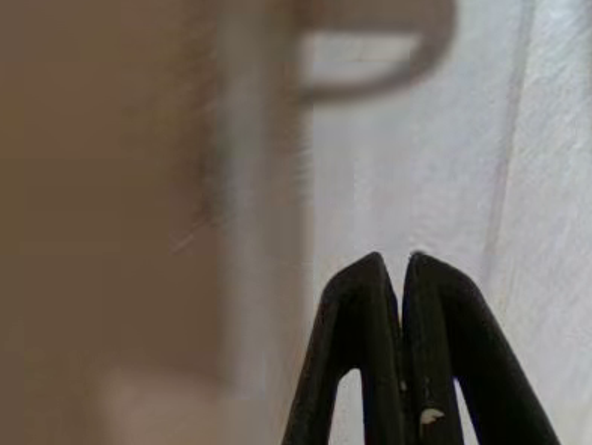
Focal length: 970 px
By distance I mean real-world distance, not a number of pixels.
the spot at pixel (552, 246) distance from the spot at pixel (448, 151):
4.8 centimeters.
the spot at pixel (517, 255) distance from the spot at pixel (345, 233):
5.8 centimeters.
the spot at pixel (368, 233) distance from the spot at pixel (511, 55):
7.0 centimeters.
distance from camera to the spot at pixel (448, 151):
30.6 centimeters.
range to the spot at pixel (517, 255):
31.9 centimeters.
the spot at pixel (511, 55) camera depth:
29.3 centimeters.
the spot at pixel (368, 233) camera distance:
31.4 centimeters.
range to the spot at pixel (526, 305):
32.5 centimeters.
